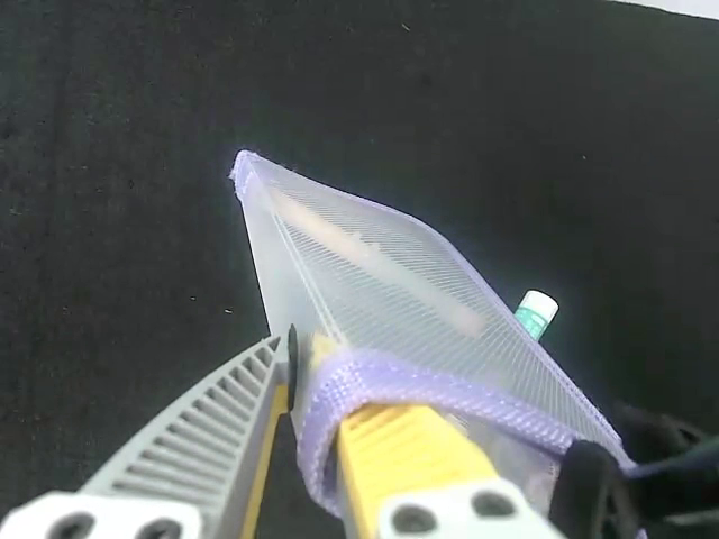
Estimate how far from the lens the spot at pixel (391, 129) is. (in cm) Number only.

32.6

Now find how far the spot at pixel (630, 275) is from the spot at pixel (112, 163). (in cm) Number only.

32.8

Give the 3D distance separating the spot at pixel (165, 458) and the spot at pixel (606, 166). (in cm) Number only.

34.0

What's the z-distance of the spot at pixel (630, 275) from the camera? (in cm) Number only.

33.1

Is the spot at pixel (112, 163) in front of the spot at pixel (165, 458), as seen from the camera? Answer yes or no.

no

Which one is more distant from the lens: the spot at pixel (606, 166) or the spot at pixel (246, 403)?

spot at pixel (606, 166)

